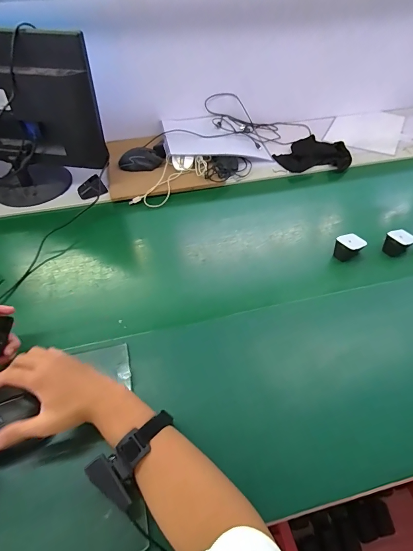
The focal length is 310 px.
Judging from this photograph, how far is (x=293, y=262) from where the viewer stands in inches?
28.65

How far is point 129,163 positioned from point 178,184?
156 mm

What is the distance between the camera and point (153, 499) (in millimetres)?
361

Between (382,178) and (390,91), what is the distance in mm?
537

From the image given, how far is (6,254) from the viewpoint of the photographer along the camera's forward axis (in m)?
0.685

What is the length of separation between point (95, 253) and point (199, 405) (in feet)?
1.314

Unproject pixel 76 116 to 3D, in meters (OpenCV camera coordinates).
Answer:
(-0.288, -0.350, 0.691)

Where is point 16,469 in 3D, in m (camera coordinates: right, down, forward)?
(-0.254, 0.260, 0.420)

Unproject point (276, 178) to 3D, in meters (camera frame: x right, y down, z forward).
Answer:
(0.194, -0.267, 0.868)

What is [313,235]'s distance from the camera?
763 mm

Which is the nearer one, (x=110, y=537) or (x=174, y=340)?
(x=110, y=537)

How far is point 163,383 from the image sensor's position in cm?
66.4

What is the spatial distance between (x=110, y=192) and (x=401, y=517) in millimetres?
1056

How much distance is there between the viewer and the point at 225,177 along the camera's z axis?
83.9 cm

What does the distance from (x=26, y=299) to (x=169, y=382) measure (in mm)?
329

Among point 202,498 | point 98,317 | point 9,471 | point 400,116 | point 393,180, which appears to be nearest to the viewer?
point 202,498

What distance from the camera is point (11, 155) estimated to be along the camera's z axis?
0.771m

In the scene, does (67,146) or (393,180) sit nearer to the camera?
(67,146)

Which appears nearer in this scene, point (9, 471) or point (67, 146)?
point (9, 471)

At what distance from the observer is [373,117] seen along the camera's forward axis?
1.069 meters

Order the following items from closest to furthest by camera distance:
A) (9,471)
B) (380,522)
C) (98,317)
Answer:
(9,471) < (98,317) < (380,522)

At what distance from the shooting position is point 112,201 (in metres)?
0.796

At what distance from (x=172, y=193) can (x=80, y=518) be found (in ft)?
2.200
